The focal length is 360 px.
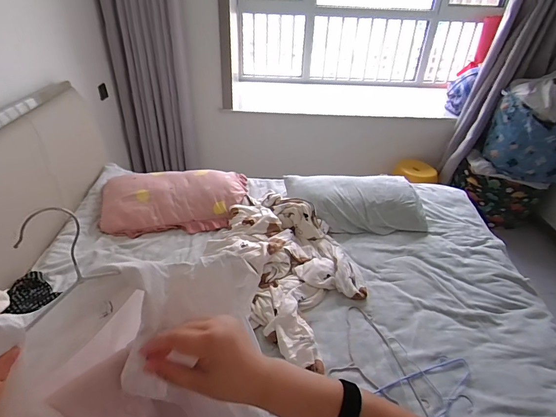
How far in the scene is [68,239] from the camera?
143.5 cm

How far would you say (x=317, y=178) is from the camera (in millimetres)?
1861

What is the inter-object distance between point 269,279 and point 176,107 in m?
1.76

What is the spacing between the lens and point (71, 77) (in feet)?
7.21

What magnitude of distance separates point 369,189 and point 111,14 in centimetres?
191.1

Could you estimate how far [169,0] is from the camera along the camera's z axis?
7.310 feet

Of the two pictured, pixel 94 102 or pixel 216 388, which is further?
pixel 94 102

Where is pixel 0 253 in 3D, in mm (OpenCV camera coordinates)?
(-1003, 163, 1286)

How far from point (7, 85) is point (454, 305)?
2.33 metres

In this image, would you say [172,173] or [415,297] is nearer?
[415,297]

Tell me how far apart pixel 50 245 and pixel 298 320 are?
105.0cm

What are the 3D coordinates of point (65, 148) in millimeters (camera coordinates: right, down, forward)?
(-955, -269, 1603)

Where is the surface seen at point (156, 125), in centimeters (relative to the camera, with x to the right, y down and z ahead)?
(-90.8, -62.1, 267.9)

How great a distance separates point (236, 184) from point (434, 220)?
1.03 metres

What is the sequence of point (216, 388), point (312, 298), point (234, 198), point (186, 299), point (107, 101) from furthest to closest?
point (107, 101), point (234, 198), point (312, 298), point (186, 299), point (216, 388)

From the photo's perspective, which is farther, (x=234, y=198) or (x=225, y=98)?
(x=225, y=98)

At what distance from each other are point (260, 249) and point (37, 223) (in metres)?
0.92

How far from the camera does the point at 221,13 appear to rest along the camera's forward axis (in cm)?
239.9

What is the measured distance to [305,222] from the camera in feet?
5.34

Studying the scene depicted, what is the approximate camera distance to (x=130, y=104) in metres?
2.57

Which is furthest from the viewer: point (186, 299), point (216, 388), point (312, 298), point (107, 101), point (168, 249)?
point (107, 101)

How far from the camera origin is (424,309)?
1.32 meters

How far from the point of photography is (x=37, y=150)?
144.3 cm
